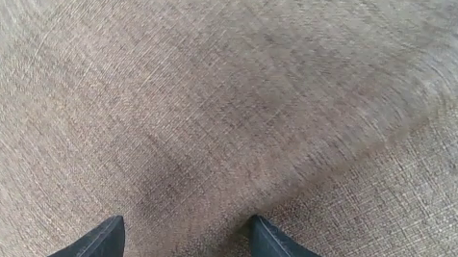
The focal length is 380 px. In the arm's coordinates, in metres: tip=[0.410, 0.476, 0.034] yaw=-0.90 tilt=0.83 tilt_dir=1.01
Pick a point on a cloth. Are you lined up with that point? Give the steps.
Cloth: pixel (182, 88)
Where the gripper would land, going straight down: (197, 218)
Error right in the picture ~ -0.006 m
Error up in the picture ~ 0.055 m
Picture right, in the arm's axes = (cos(yaw), sin(yaw)) = (cos(-0.90), sin(-0.90)) = (0.622, -0.783)
Picture up, in the arm's axes = (-sin(yaw), cos(yaw)) = (0.783, 0.622)
Move = error right * picture right + error up * picture up = -0.006 * (0.622, -0.783) + 0.055 * (0.783, 0.622) = (0.039, 0.039) m
New position = tip + move = (0.410, 0.476) + (0.039, 0.039) = (0.449, 0.515) m
Length of the move = sqrt(0.039**2 + 0.039**2) = 0.055 m
Lined up (within 0.02 m)? 0.055 >= 0.02, so no
